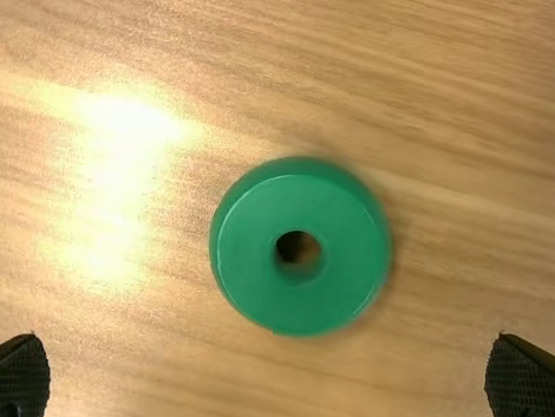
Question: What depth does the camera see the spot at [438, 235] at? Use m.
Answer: 0.157 metres

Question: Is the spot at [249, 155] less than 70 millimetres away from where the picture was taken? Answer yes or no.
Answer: No

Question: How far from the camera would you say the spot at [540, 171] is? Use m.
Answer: 0.151 metres

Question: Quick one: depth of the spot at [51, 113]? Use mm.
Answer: 160 millimetres

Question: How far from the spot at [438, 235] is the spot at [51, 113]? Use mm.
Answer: 142 millimetres

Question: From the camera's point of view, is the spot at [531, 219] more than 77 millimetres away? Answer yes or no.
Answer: Yes

